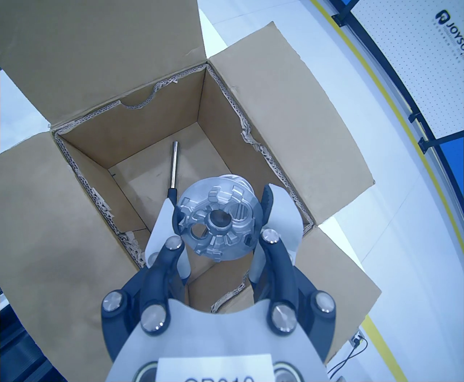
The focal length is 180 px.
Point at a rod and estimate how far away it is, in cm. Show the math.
Location: (174, 154)
Endpoints: (172, 188), (175, 141)
Size in pixels = √((175 - 172)² + (188 - 141)²) = 47 px
Actual size ≈ 10.0 cm
Depth = focal length · actual size / size in pixels = 180 · 10.0 / 47 = 38.3 cm
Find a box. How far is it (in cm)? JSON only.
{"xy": [123, 80], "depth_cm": 21.5}
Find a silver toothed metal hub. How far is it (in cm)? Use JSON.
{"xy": [221, 224], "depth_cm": 13.2}
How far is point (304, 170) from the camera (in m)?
0.26
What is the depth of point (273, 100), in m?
0.26
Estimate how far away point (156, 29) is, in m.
0.20
